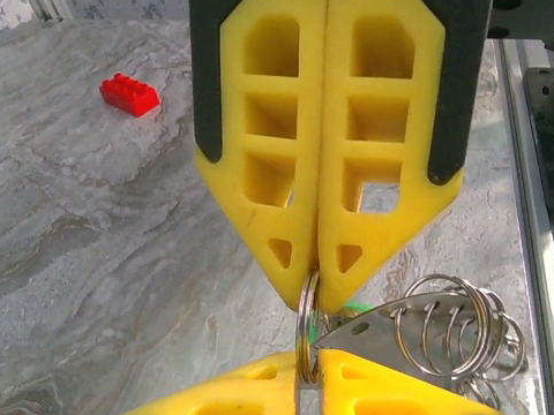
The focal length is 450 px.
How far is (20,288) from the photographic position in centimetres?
34.5

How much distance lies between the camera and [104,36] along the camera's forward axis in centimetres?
65.4

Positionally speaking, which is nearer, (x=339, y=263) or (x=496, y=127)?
(x=339, y=263)

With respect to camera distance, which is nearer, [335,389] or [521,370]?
[335,389]

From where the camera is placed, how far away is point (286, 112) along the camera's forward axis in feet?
0.292

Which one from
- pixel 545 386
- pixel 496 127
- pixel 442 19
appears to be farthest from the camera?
pixel 496 127

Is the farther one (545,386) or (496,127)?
(496,127)

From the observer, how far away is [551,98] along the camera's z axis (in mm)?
362

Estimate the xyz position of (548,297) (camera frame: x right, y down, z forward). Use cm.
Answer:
(17.4, 5.8, 27.9)

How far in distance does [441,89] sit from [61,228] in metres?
0.374

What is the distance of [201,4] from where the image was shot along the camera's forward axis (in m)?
0.084

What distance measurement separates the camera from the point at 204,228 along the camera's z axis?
36.2 centimetres

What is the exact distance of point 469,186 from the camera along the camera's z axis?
0.354 metres

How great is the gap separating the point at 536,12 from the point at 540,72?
400mm

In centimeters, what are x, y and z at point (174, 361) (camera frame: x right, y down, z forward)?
(-6.3, 9.6, 28.5)

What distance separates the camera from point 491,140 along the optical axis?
1.276ft

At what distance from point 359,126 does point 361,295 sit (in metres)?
0.227

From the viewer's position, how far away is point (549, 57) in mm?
472

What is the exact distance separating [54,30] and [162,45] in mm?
208

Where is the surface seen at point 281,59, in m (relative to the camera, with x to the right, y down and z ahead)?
(0.001, -0.030, 0.091)

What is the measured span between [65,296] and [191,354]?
4.44 inches

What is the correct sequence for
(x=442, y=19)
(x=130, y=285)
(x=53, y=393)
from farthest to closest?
(x=130, y=285) > (x=53, y=393) > (x=442, y=19)

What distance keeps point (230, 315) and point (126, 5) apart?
0.665 m
